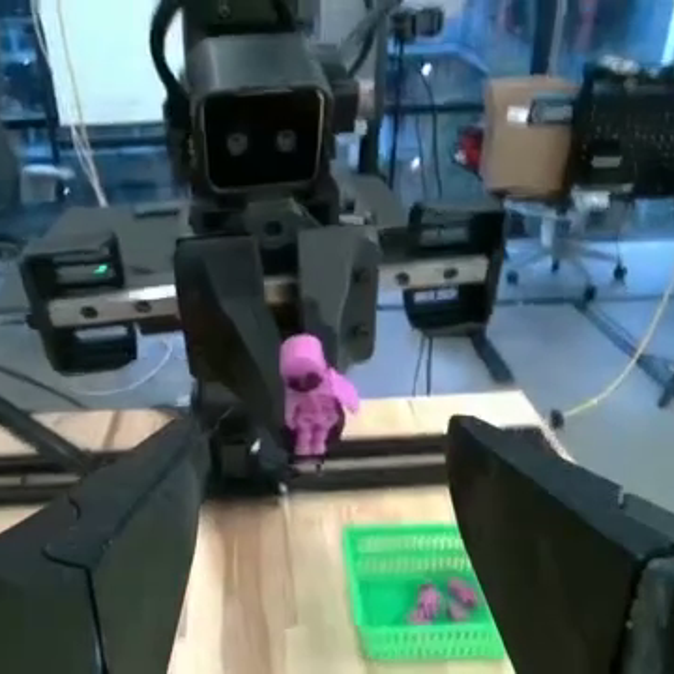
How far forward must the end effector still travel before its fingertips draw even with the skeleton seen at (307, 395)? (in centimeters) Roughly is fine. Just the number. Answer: 6
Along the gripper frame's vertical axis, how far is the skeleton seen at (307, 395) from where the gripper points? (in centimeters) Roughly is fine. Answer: down 2
